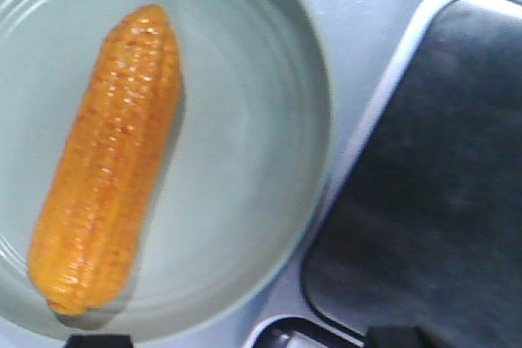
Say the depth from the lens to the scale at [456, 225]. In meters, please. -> 0.217 m
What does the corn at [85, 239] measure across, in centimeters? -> 4.2 cm
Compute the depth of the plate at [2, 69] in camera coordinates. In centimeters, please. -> 27.3 cm
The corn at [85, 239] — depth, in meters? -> 0.233 m
